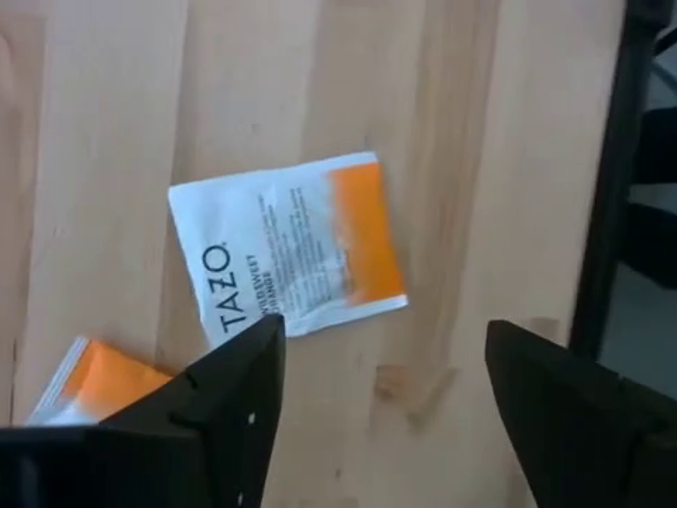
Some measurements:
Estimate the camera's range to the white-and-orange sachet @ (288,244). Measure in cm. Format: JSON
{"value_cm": 18.7}
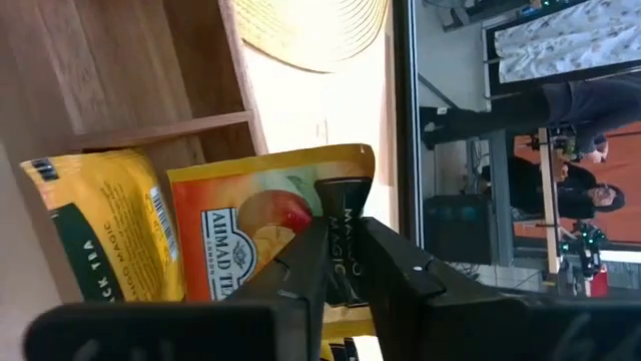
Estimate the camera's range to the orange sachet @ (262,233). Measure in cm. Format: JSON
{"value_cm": 10.6}
